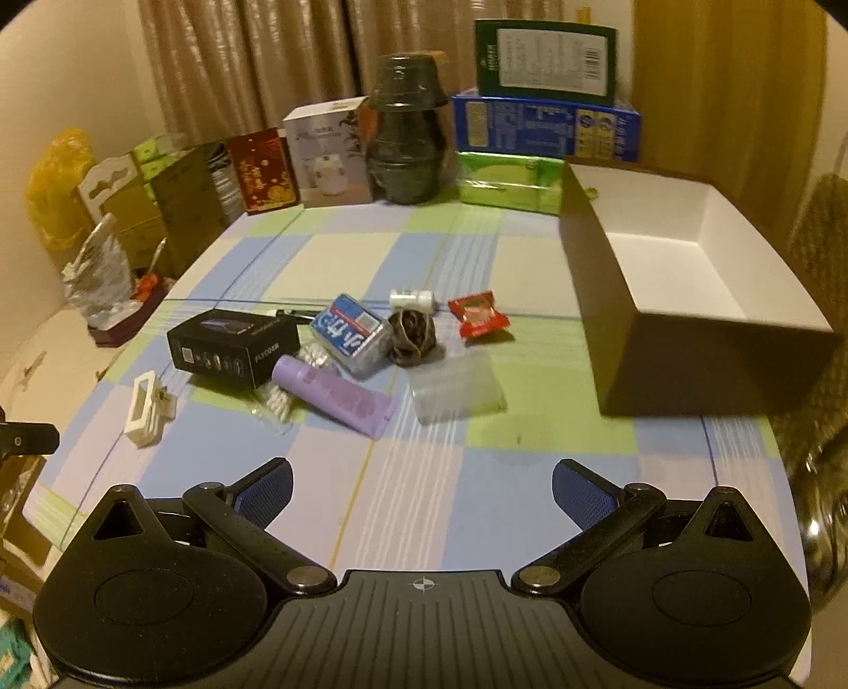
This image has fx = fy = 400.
depth from camera for the black box at (x=237, y=347)
Answer in centimeters. Roughly is fine.
Answer:
33
How much jaw opening does the purple tube at (x=363, y=410) require, in centimeters? Roughly is fine.
Answer:
3
What is the true length of the purple tube at (x=363, y=410), not its size in pixels, in centimeters? Roughly is fine.
Answer:
11
Tell me the distance from the viewpoint to the brown box at (x=699, y=319). Answer in centimeters. Roughly is fine.
Answer:
23
what is distance between the brown box at (x=699, y=319) and the black box at (x=237, y=347)
Answer in centimeters. Roughly is fine.
Answer:
38
Looking at this photo, what's the depth of the purple tube at (x=363, y=410), in centimeters? Roughly is fine.
Answer:
34
